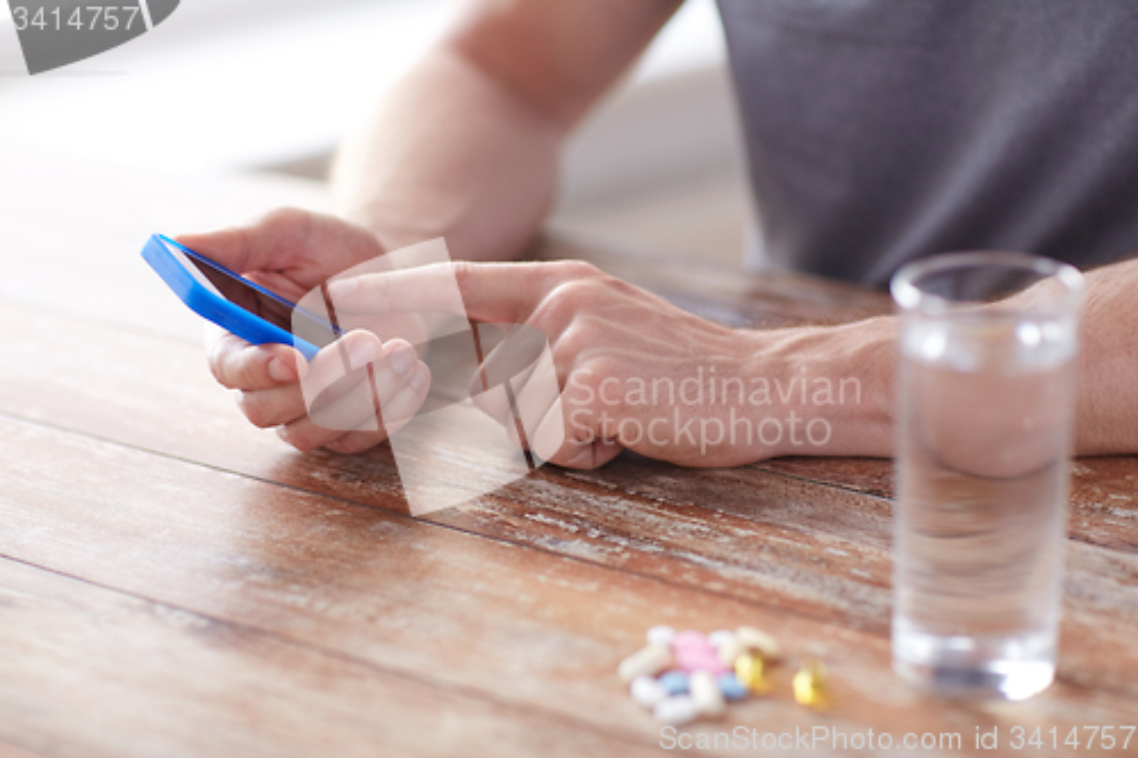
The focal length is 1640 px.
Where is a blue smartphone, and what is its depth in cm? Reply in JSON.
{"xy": [237, 299], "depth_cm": 67.6}
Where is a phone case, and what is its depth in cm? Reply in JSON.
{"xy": [217, 301], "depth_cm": 62.5}
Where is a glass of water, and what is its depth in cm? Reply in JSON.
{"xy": [984, 472], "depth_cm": 50.0}
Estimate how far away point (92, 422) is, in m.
0.700
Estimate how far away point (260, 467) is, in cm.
66.7
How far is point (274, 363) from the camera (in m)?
0.641
